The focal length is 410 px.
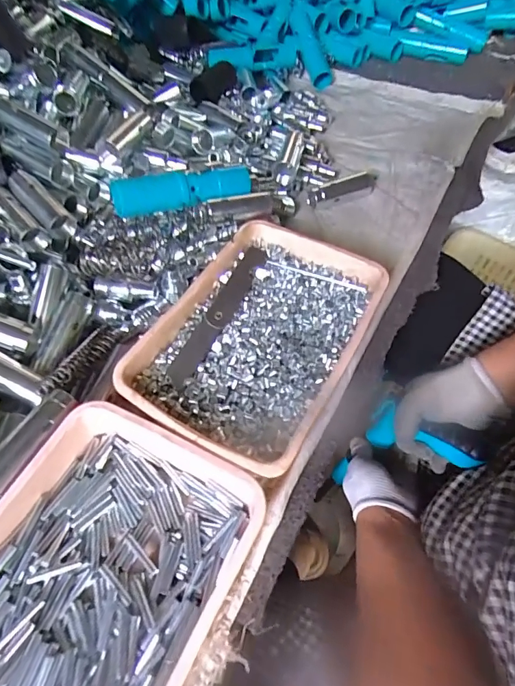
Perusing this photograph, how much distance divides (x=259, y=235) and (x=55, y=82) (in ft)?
0.784

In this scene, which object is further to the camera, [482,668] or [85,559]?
[482,668]

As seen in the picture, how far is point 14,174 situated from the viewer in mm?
358

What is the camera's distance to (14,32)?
38.2 centimetres

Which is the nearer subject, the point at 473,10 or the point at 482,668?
the point at 482,668

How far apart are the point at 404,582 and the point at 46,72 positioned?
558 mm

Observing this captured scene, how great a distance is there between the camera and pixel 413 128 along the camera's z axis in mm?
539

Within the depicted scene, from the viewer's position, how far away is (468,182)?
480 mm

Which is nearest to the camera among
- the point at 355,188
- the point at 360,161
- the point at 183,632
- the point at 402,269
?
the point at 183,632

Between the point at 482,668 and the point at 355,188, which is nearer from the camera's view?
the point at 482,668

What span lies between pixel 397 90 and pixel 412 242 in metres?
0.312

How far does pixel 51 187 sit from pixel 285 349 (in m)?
0.254

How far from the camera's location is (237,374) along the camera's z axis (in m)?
0.308

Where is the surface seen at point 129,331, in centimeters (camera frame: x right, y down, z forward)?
(-10.6, -0.9, 33.9)

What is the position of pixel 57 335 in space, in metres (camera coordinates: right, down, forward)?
(-0.153, -0.006, 0.314)

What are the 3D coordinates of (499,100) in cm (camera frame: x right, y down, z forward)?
(32.5, -32.5, 54.9)

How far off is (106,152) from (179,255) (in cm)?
12.5

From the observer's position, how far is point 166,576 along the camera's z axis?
9.49 inches

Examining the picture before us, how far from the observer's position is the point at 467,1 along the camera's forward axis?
65.5 centimetres

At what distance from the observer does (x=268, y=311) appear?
0.345 meters

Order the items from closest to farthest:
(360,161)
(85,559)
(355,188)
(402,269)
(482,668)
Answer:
1. (85,559)
2. (482,668)
3. (402,269)
4. (355,188)
5. (360,161)

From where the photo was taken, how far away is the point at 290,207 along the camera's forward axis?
1.409 feet

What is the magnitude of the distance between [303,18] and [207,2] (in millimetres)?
142
